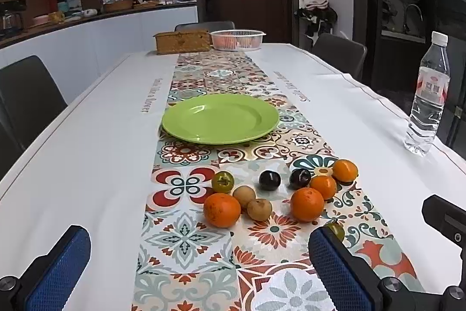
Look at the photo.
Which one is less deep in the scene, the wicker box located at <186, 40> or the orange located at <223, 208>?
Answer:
the orange
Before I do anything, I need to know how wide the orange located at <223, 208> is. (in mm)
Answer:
39 mm
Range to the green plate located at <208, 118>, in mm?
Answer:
517 mm
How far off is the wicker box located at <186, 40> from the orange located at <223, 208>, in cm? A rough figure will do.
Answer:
106 cm
